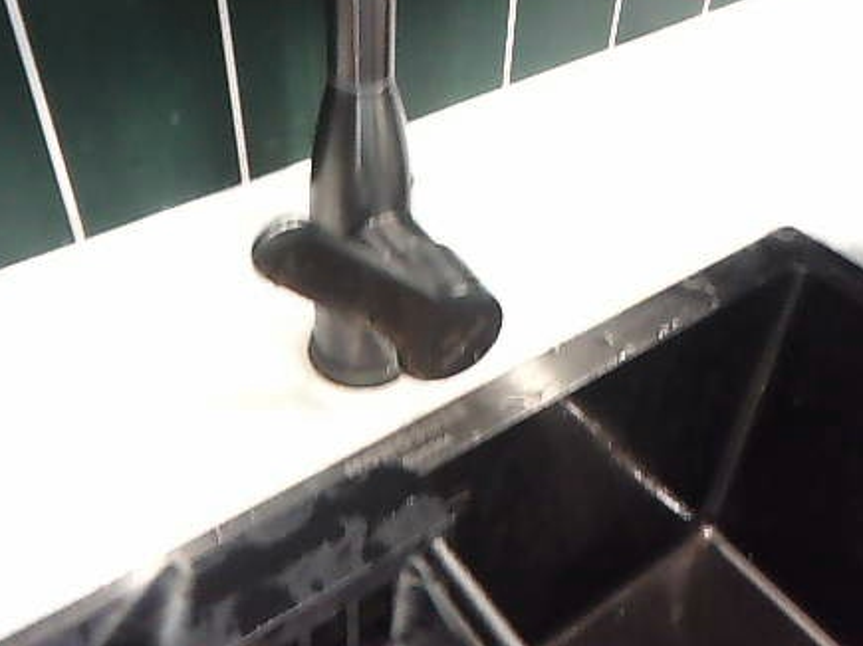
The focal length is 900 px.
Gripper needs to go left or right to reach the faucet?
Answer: right
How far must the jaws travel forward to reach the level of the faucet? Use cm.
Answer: 17.6 cm
